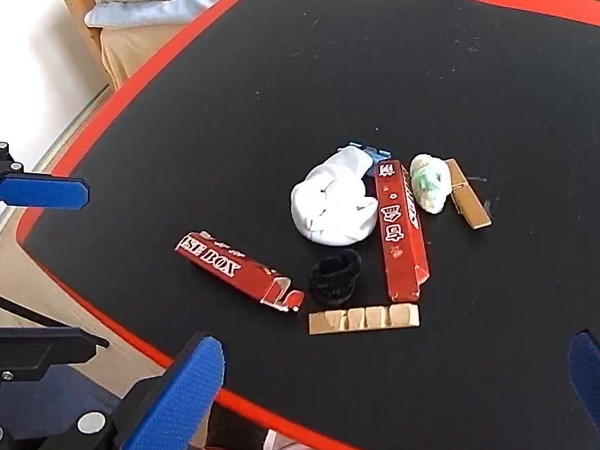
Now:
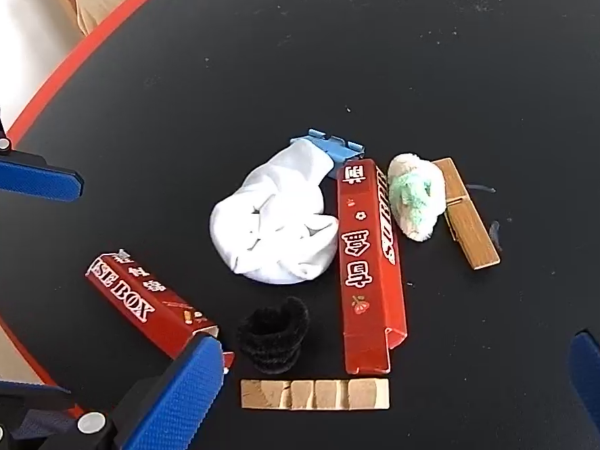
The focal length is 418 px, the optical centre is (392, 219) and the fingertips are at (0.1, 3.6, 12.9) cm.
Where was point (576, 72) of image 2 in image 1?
[550, 94]
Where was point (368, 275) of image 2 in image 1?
[401, 233]
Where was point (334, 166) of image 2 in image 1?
[372, 165]
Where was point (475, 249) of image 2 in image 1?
[474, 216]
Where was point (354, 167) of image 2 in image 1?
[386, 165]
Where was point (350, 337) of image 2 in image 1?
[390, 274]
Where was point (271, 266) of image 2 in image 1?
[332, 230]
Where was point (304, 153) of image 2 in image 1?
[352, 156]
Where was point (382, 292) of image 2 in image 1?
[411, 246]
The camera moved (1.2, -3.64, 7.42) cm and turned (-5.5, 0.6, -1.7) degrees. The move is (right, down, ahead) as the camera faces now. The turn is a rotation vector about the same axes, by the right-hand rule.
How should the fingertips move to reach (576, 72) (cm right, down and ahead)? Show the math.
Same point in image 1: (550, 94)
Lens distortion: too large to triangulate
Estimated depth: about 23.4 cm
Right of the camera: about 11.6 cm
Down from the camera: about -9.3 cm
Offset = (right, down, depth) - fingertips = (11.6, -9.3, 23.4) - (0.1, 3.6, 12.9) = (11.5, -12.9, 10.5) cm
Between the fingers? no
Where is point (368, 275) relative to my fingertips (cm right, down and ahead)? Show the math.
Same point in image 1: (401, 233)
Lens distortion: small
With the camera's turn undone = (401, 233) rotated by (5.5, -0.6, 1.7) degrees = (397, 193)
Disparity in y = 193 - 275 = -82 px
Pixels from centre = 193 - 219 = -26 px
Depth = (focal length * move down - pixels from centre * move ahead) / disparity = (418 * (-3.64) - (-26) * 7.42) / (-82) = (-1521.52 - (-192.92)) / (-82) = -1328.6 / (-82) = 16.2 cm
Right of the camera = (x - centre x) * depth / focal length = (368 - 392) * 16.2 / 418 = -0.9 cm
Down from the camera = (y - centre y) * depth / focal length = (275 - 219) * 16.2 / 418 = 2.2 cm
Offset = (right, down, depth) - fingertips = (-0.9, 2.2, 16.2) - (0.1, 3.6, 12.9) = (-1.0, -1.4, 3.3) cm
Between the fingers? no
